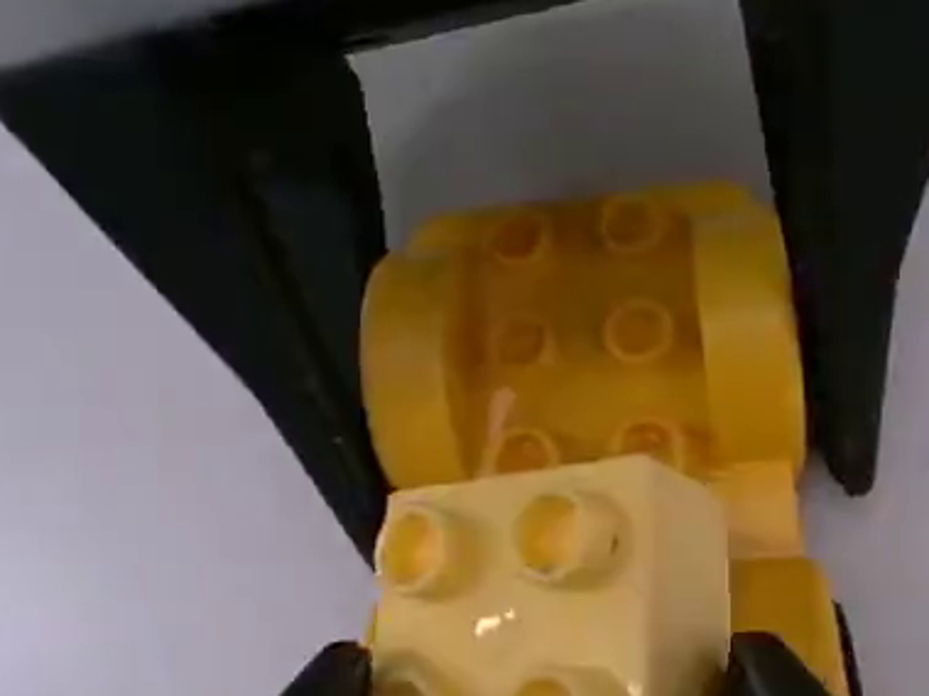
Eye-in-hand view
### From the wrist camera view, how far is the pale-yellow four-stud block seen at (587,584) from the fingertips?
0.5 in

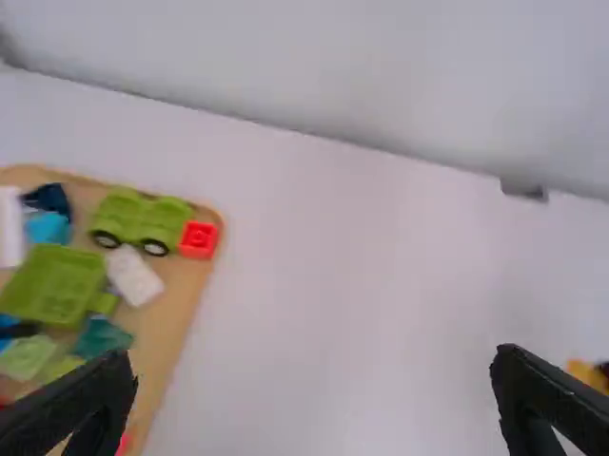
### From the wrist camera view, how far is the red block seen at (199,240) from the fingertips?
11.9 in

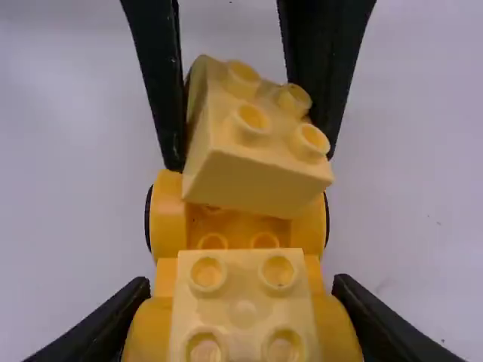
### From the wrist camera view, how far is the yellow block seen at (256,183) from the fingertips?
1.7 in

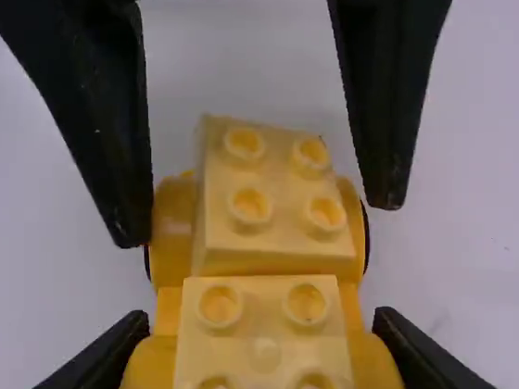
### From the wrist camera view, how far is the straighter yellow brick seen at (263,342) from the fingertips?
1.2 in

